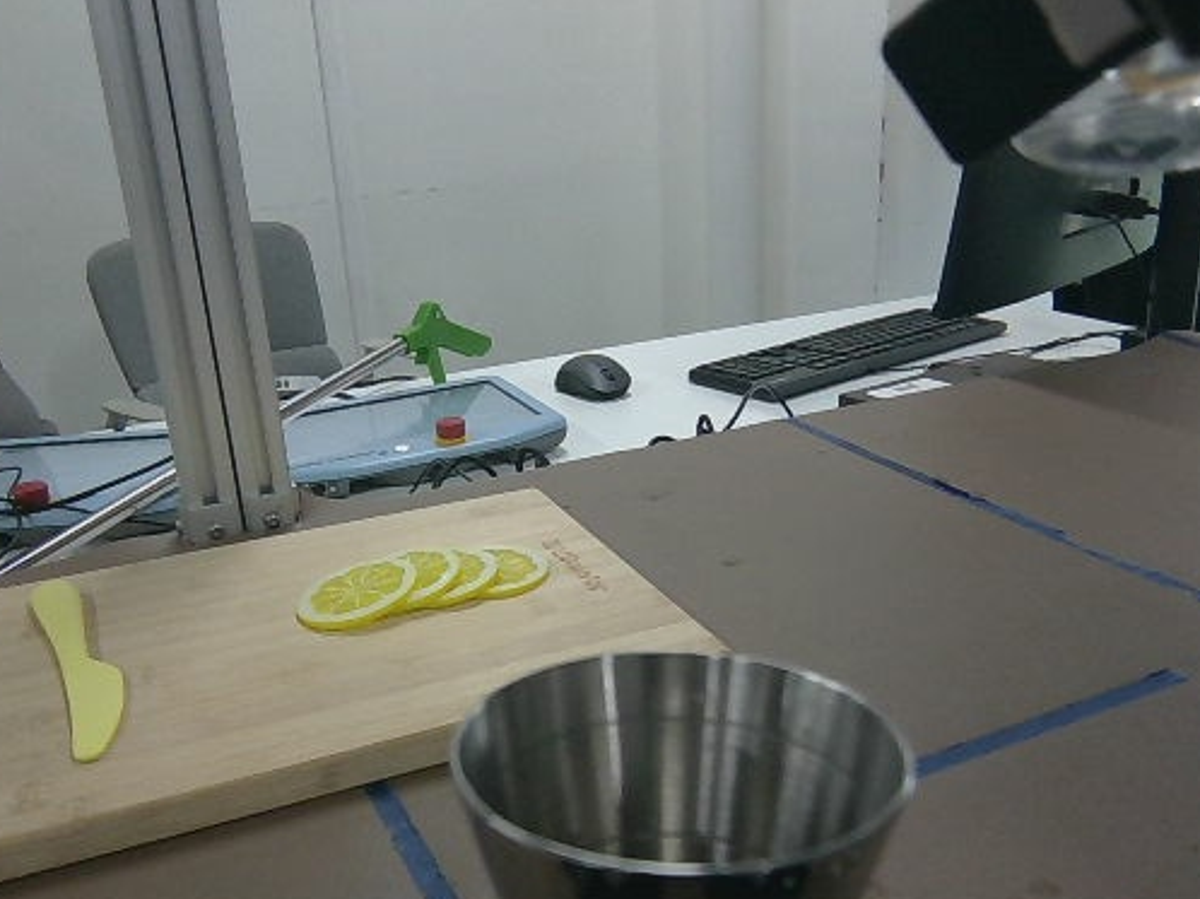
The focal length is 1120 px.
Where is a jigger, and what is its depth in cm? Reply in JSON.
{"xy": [685, 813], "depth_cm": 17.2}
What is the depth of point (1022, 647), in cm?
50.5
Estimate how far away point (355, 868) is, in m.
0.386
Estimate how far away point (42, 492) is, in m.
0.955
